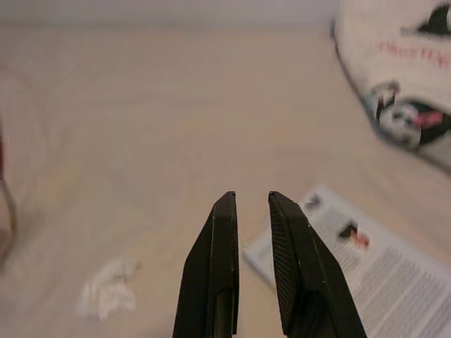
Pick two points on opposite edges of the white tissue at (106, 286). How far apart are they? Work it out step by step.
Physical span ≈ 6.3 cm
Edge pixels: (104, 320), (108, 262)
Span in pixels = √((108 − 104)² + (320 − 262)²) = 58 px
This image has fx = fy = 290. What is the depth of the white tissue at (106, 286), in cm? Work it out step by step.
Distance = focal length × physical span ÷ span in pixels = 290 × 6.3 ÷ 58 = 31.5 cm
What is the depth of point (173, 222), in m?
0.380
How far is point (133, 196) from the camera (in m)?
0.414
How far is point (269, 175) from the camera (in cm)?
43.3
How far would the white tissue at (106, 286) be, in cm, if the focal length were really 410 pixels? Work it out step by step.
Distance = focal length × physical span ÷ span in pixels = 410 × 6.3 ÷ 58 = 44.5 cm
